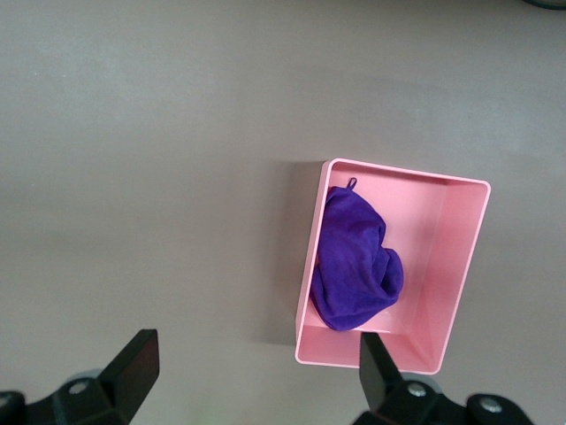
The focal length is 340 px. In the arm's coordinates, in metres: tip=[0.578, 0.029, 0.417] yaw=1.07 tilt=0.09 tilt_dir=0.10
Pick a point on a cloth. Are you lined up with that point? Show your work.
Cloth: at (351, 266)
Where the gripper would land: (263, 201)
Error right in the picture: about 0.145 m
Error up in the picture: about -0.106 m
Picture right, in the arm's axes = (cos(yaw), sin(yaw)) = (cos(1.07), sin(1.07)) = (0.480, 0.877)
Picture up, in the arm's axes = (-sin(yaw), cos(yaw)) = (-0.877, 0.480)
Move = error right * picture right + error up * picture up = 0.145 * (0.480, 0.877) + (-0.106) * (-0.877, 0.480) = (0.163, 0.076) m
New position = tip + move = (0.578, 0.029) + (0.163, 0.076) = (0.741, 0.105) m
Length of the move = sqrt(0.163^2 + 0.076^2) = 0.180 m
Lined up (within 0.02 m)? 0.180 >= 0.02, so no
